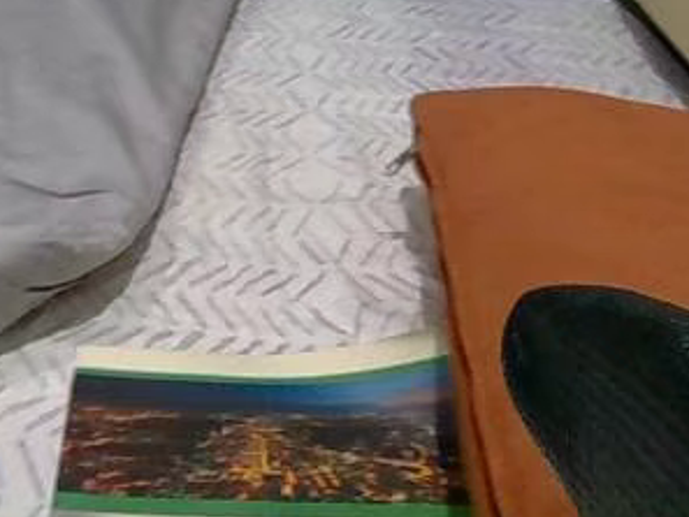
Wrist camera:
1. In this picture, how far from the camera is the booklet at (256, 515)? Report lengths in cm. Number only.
40.9
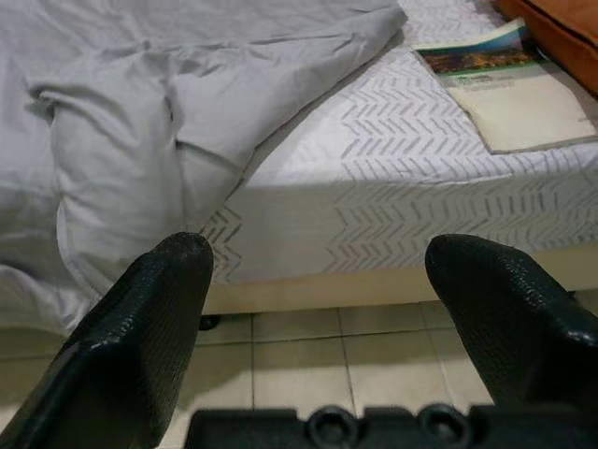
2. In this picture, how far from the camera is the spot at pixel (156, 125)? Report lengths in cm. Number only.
40.8
